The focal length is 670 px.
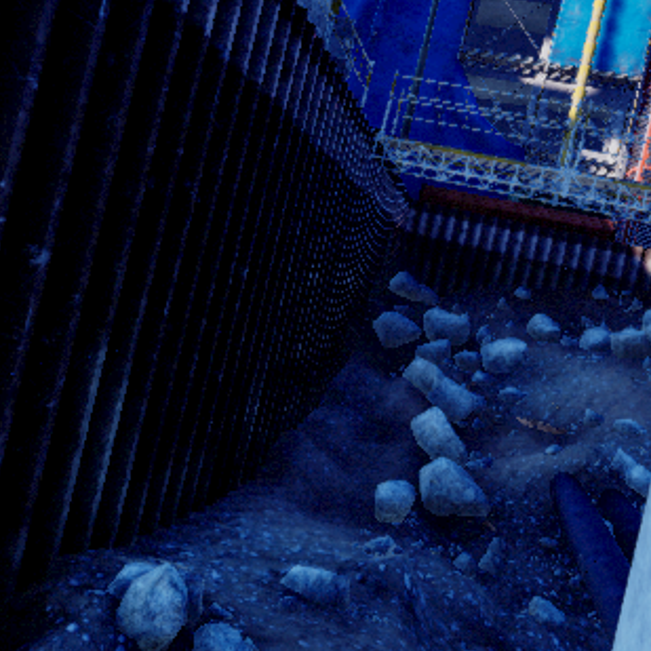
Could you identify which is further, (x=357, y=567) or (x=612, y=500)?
(x=612, y=500)

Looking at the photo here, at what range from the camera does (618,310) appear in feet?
75.8

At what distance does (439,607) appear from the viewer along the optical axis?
919 cm

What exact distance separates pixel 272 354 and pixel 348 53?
6.09 m

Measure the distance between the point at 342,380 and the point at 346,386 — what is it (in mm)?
276

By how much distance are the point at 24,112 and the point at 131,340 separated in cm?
243

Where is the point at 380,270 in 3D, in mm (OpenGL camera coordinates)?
(1670, 1804, -20724)

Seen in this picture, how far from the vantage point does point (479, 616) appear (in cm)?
970

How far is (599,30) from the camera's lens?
93.6 feet

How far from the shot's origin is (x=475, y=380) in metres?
19.5

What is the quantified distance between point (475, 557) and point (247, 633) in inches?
293

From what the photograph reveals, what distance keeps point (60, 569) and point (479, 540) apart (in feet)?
29.7

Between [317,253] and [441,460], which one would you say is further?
[441,460]

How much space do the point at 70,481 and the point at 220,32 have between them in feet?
13.1

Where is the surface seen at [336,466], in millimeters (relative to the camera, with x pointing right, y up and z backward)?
(184, -2553, -13038)

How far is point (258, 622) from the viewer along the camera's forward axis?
5.75m

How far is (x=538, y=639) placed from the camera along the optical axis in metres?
9.68

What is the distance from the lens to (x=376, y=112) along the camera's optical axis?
3106 centimetres

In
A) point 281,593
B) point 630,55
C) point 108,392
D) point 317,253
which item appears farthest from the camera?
point 630,55

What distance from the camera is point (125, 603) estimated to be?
487 cm

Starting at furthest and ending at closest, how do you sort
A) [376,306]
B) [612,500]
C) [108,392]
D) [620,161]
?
[620,161], [376,306], [612,500], [108,392]

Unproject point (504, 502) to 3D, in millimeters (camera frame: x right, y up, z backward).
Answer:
(3548, -3413, -13960)

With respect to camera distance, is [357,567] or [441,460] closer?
[357,567]
